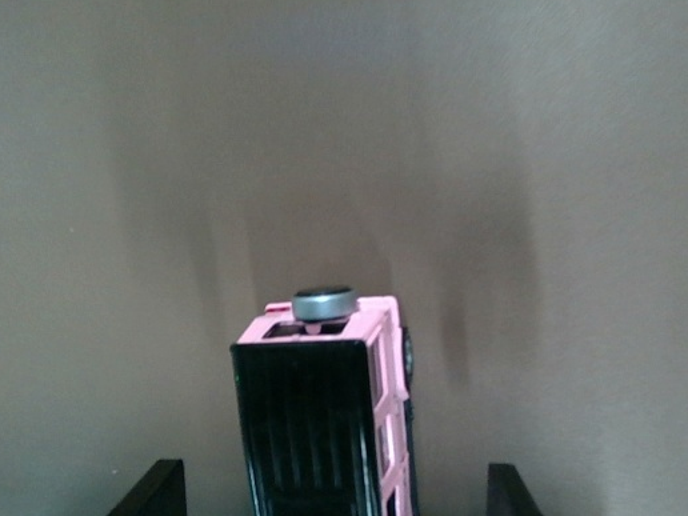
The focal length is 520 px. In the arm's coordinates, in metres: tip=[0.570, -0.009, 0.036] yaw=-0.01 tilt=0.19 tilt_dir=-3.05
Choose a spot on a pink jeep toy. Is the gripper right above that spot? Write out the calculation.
Pink jeep toy: pixel (340, 431)
Spot straight below the gripper: (341, 473)
Error right in the image ≈ 0.004 m
Error up in the image ≈ 0.019 m
Image right, in the arm's axes = (cos(yaw), sin(yaw)) = (cos(-0.01), sin(-0.01)) = (1.000, -0.010)
Image up, in the arm's axes = (-sin(yaw), cos(yaw)) = (0.010, 1.000)
Move = error right · image right + error up · image up = 0.004 · (1.000, -0.010) + 0.019 · (0.010, 1.000) = (0.004, 0.019) m
Target = tip + move = (0.570, -0.009) + (0.004, 0.019) = (0.574, 0.010) m
Length of the move = √(0.004² + 0.019²) = 0.019 m
Lined up (within 0.02 m)? 0.019 < 0.02, so yes
